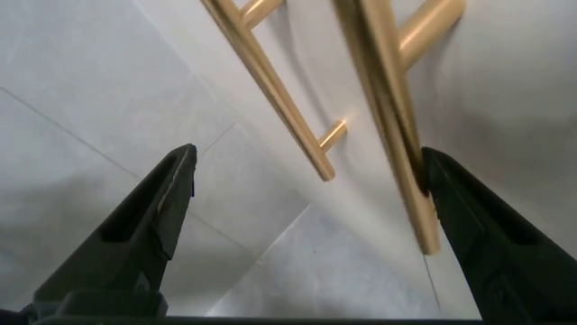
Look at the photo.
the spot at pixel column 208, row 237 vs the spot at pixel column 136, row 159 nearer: the spot at pixel column 136, row 159
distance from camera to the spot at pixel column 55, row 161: 0.471 m
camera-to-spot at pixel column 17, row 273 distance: 0.532 m
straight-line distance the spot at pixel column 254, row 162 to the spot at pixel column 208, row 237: 0.211 m
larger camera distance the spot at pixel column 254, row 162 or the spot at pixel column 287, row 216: the spot at pixel column 287, row 216
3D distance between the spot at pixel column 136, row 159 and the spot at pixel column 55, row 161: 0.118 m
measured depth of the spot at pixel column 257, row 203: 0.736 m
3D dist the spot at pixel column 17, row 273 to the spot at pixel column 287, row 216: 0.562 m
